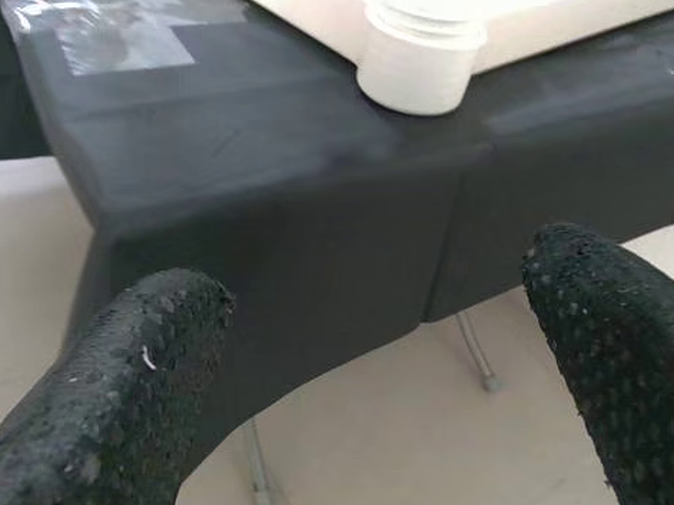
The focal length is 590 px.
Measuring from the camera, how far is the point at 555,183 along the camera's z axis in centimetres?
30.8

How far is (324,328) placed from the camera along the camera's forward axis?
0.277 m

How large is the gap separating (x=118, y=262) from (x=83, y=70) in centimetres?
11.4

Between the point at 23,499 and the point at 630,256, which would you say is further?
the point at 630,256

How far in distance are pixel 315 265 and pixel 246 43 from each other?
13.7 cm

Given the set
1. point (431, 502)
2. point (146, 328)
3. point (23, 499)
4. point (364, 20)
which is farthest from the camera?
point (431, 502)

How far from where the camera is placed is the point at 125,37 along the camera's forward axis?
29.3cm

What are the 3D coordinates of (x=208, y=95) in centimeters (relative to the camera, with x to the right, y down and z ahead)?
(-5.9, -7.2, 26.3)

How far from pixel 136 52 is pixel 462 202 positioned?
17.6cm

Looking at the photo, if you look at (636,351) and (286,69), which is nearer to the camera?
(636,351)

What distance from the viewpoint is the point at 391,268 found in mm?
278

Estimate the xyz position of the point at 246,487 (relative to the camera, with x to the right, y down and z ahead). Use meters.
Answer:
(-0.126, 0.327, 0.824)

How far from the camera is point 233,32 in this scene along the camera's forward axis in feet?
1.039

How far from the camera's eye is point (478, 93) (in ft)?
0.988

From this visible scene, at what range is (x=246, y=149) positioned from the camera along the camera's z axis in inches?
9.24

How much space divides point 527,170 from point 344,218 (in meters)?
0.107

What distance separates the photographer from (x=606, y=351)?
7.7cm

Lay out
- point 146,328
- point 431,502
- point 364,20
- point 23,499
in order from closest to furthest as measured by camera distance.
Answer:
point 23,499
point 146,328
point 364,20
point 431,502

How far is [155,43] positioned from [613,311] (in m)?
0.277

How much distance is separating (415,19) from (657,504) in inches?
8.62

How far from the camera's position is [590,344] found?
80 mm

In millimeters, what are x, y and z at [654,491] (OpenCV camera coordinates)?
(37, 28, 68)

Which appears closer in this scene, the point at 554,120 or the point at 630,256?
the point at 630,256
